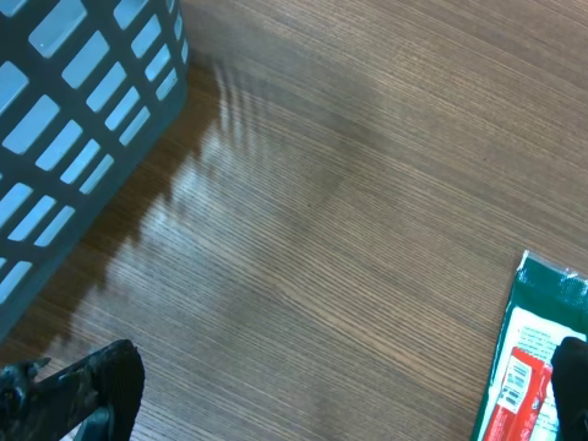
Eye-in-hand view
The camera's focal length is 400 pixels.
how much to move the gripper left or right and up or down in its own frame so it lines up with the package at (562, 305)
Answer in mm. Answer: It's 159 mm right and 113 mm down in the gripper's frame.
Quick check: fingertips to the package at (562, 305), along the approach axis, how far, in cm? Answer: Something like 16.6 cm.
